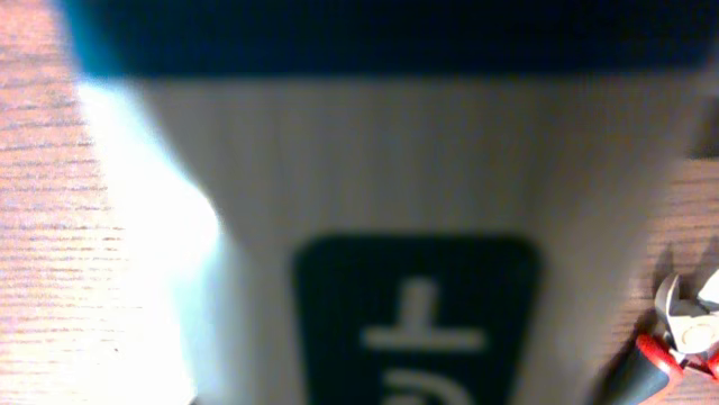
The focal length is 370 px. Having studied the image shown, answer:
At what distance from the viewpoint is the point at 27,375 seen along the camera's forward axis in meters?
0.136

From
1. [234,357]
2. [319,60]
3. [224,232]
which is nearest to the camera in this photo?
[319,60]

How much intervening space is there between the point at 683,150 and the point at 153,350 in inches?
6.72

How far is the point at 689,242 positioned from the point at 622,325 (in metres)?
0.033

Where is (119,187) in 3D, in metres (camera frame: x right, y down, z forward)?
(-0.065, -0.004, 0.099)

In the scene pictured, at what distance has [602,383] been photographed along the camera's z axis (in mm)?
126

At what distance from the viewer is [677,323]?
0.104 meters

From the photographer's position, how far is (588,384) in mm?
127

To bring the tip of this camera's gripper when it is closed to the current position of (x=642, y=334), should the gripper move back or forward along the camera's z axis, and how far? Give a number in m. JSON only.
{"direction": "forward", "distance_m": 0.020}

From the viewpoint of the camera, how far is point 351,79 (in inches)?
3.33

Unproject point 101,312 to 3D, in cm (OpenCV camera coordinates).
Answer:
(-8.5, 3.7, 12.1)

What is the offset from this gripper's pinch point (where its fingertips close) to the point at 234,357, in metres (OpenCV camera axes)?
(-0.043, 0.020, 0.033)

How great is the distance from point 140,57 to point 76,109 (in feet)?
0.076

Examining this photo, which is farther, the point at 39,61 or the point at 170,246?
the point at 170,246

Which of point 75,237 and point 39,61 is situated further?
point 75,237

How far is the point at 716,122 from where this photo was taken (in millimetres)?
86

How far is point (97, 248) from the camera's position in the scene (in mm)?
109

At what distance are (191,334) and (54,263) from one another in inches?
1.86

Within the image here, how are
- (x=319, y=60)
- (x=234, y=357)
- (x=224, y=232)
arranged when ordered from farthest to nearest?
1. (x=234, y=357)
2. (x=224, y=232)
3. (x=319, y=60)

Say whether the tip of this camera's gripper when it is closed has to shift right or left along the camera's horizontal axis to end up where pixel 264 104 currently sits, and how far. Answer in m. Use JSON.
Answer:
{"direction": "left", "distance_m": 0.022}

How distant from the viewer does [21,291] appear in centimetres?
11.8

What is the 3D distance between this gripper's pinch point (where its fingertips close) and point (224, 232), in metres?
0.047

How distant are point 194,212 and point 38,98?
4.5cm

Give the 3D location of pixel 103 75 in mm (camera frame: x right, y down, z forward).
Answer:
(-60, -30, 86)

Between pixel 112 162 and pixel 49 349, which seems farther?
pixel 49 349

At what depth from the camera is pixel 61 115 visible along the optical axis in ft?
0.297

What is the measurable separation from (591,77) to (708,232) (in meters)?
0.061
